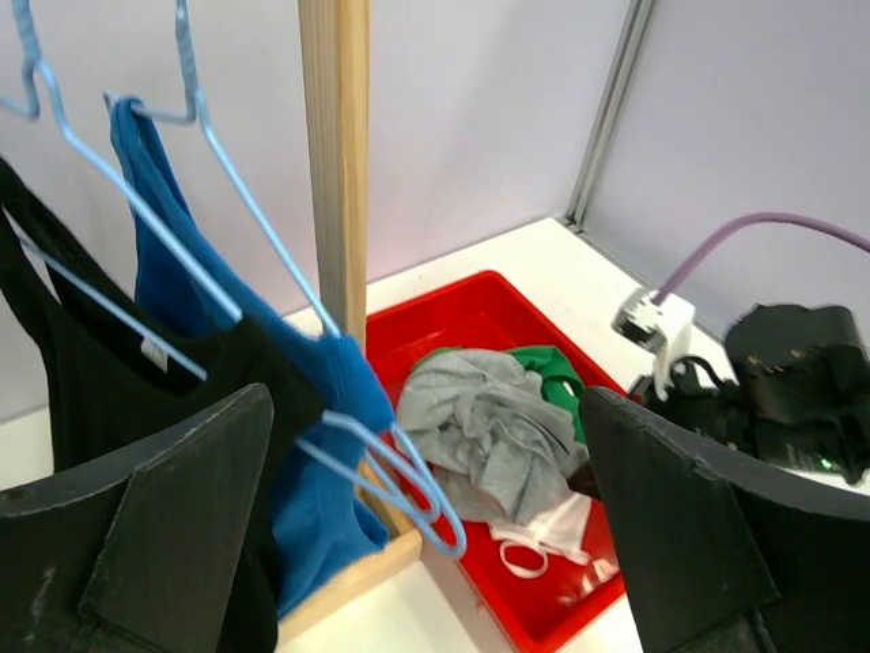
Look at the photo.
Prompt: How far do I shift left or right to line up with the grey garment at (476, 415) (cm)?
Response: 4.2 cm to the right.

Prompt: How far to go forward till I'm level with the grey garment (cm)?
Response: 21.0 cm.

